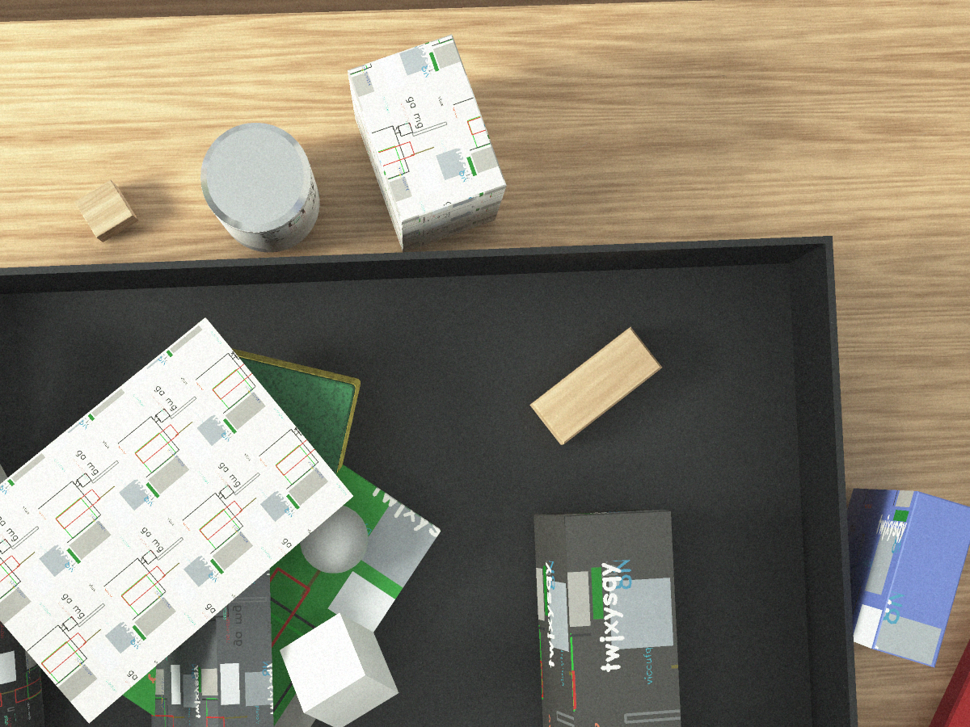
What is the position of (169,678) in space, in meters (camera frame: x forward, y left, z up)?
(1.234, 0.196, -0.196)

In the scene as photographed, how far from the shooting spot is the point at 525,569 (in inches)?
51.04

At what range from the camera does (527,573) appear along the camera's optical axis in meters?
1.296

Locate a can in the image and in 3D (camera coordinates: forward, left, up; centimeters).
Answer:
(260, 187), at (118.4, 13.4, 10.5)

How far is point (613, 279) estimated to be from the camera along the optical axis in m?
1.309

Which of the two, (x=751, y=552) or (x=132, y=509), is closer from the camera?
(x=132, y=509)

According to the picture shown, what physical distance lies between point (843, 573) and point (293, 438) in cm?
34.0

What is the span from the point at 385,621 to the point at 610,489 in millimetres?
170

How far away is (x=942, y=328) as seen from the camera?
4.324ft

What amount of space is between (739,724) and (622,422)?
21.1 centimetres

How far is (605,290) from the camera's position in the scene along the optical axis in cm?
130.8

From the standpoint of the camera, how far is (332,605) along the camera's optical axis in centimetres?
125.6

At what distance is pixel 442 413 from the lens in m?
1.300

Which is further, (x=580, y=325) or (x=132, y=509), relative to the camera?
(x=580, y=325)

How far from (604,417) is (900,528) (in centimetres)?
22.8

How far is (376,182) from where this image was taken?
1.309 m

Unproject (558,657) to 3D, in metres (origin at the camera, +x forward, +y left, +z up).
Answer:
(1.238, -0.046, -0.183)

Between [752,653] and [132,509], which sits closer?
[132,509]
